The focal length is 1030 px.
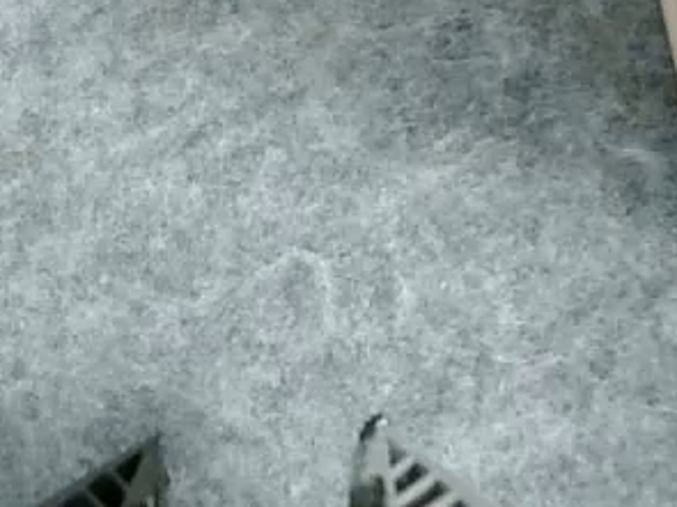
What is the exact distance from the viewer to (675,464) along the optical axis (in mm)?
164

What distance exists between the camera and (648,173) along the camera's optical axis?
17.9cm

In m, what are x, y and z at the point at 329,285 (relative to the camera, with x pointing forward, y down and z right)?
(0.177, 0.005, -0.002)

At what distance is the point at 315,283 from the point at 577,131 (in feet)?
0.17

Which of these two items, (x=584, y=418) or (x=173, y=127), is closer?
(x=584, y=418)

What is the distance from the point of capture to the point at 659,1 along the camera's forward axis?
0.19 m

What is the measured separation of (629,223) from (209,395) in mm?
74

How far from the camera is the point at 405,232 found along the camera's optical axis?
0.586 feet

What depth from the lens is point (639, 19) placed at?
18.7 cm

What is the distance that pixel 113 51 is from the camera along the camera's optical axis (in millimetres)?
194

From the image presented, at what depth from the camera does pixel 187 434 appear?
17.1 cm

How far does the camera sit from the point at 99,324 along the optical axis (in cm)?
17.8

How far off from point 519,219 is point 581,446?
39mm

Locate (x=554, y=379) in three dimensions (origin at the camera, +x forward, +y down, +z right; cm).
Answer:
(16.9, 2.0, 3.4)

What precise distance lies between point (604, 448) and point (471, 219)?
4.3cm

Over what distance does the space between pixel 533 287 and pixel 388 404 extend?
0.100 ft

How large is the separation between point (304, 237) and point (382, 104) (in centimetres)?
2.8

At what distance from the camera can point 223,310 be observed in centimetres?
17.7

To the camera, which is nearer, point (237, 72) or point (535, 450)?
point (535, 450)

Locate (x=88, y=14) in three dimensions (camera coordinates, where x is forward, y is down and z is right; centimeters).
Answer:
(19.7, -4.5, -4.8)
